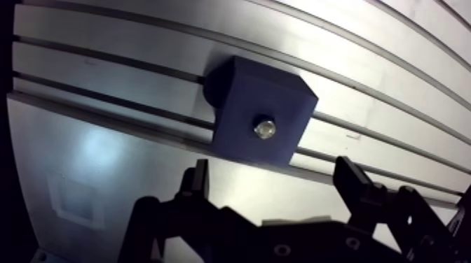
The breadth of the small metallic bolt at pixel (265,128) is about 1.7 centimetres.
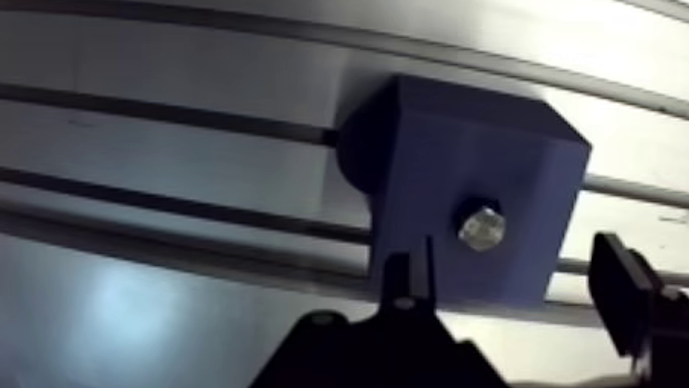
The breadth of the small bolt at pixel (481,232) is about 1.6 centimetres.
